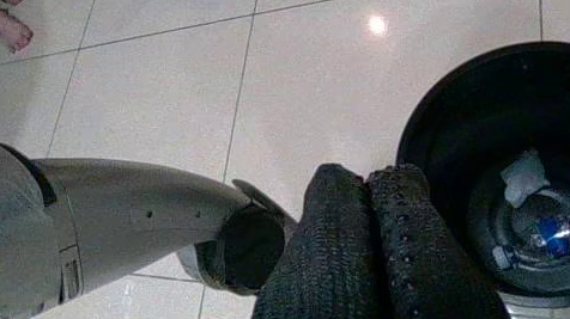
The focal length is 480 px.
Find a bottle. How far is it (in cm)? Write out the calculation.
Position in the image: (559, 237)
Edge pixels: (549, 216), (562, 262)
Span in pixels = sqrt((562 - 549)^2 + (262 - 216)^2) = 48 px
Physical span ≈ 6.0 cm
Distance = focal length * physical span / span in pixels = 480 * 6.0 / 48 = 60.0 cm
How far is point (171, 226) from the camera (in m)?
0.325
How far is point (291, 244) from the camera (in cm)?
7.3
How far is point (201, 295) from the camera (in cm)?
82.7
